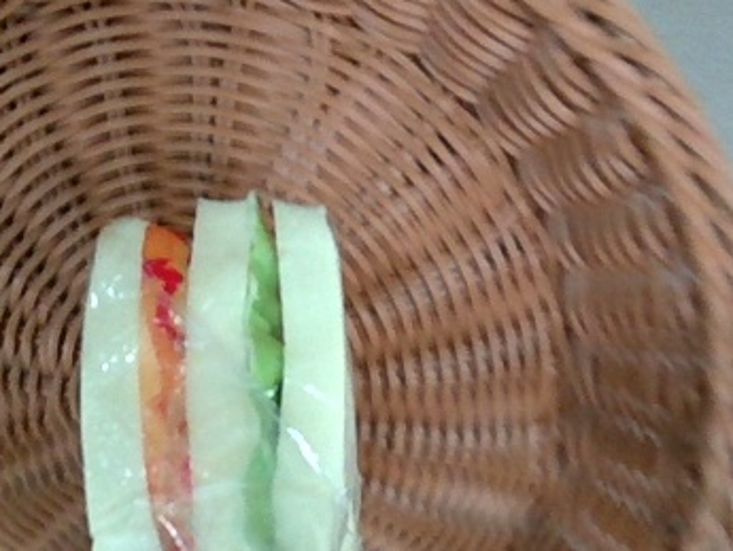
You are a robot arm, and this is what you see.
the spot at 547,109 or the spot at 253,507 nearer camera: the spot at 253,507
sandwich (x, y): 219,469
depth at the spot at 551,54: 182 millimeters
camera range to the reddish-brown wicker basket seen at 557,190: 213 millimeters
